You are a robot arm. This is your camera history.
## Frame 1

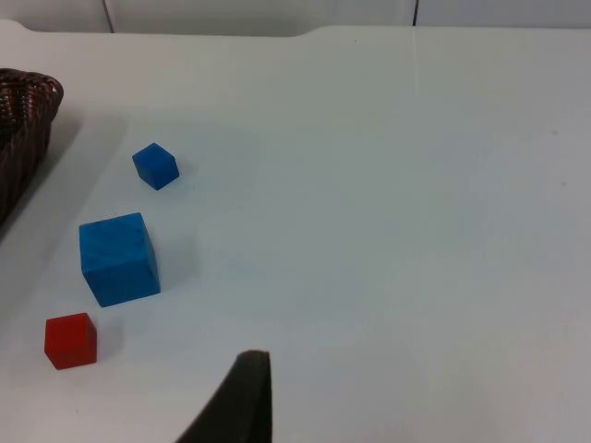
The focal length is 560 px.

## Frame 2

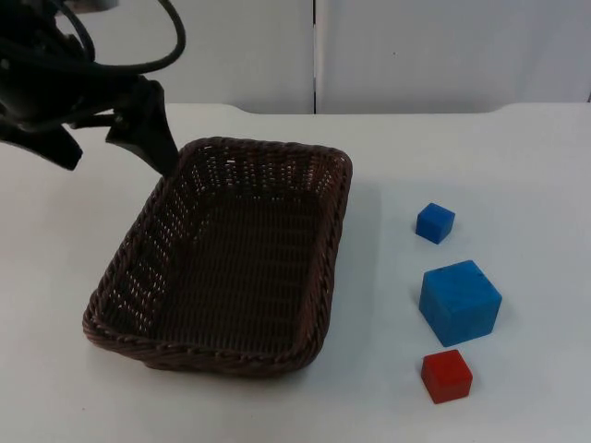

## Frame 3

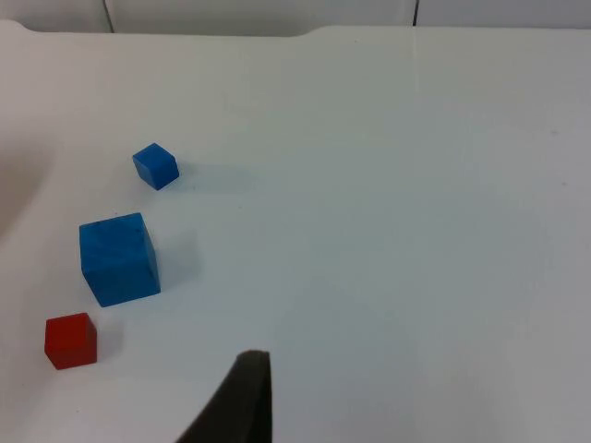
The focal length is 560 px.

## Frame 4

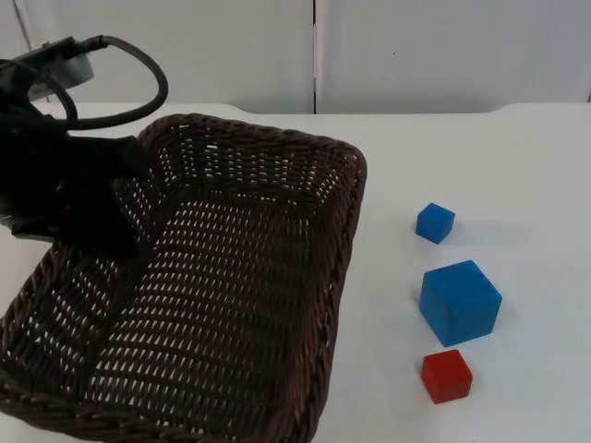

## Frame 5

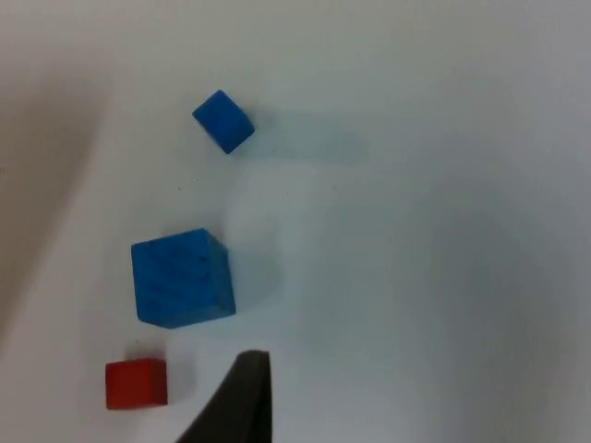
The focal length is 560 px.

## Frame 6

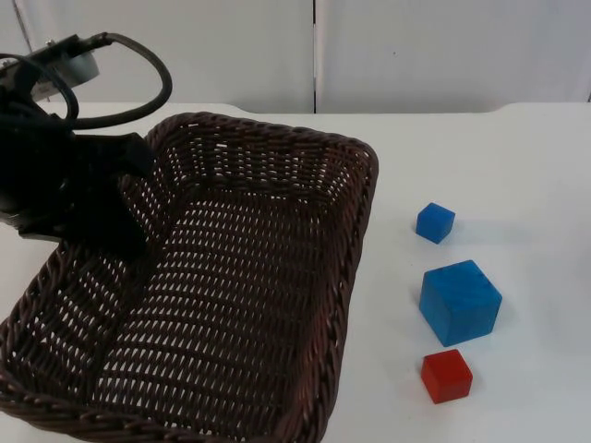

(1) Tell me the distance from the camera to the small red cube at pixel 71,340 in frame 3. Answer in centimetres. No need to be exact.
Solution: 41
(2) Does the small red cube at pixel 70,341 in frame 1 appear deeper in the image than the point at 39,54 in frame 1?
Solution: no
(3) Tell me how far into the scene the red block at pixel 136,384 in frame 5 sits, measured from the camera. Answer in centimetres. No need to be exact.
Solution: 35
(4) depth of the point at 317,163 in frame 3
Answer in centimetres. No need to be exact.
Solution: 57
